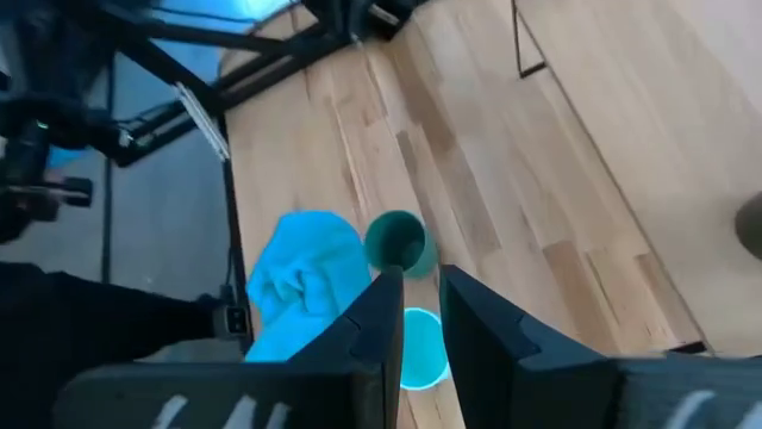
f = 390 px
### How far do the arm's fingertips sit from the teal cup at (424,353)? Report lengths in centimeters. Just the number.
41.3

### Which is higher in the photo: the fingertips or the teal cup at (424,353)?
the fingertips

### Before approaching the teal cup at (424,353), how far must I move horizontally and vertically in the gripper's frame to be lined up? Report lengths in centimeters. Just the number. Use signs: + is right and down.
3.6, 28.0

